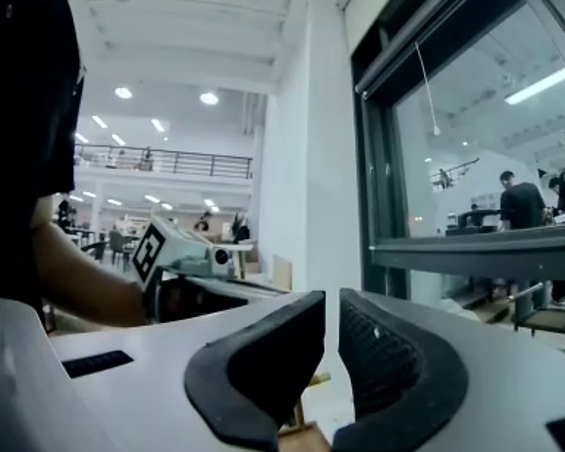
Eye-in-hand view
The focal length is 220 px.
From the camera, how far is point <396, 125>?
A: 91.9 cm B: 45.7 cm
A
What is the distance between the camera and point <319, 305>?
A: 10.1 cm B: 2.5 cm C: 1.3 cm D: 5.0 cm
A
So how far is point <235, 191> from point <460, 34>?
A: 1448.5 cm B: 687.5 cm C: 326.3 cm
B
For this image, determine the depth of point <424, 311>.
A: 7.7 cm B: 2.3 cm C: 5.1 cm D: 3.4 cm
A
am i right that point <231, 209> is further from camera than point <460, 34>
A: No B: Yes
B
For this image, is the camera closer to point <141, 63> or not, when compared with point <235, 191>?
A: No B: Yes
B
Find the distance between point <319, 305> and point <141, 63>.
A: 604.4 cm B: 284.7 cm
B
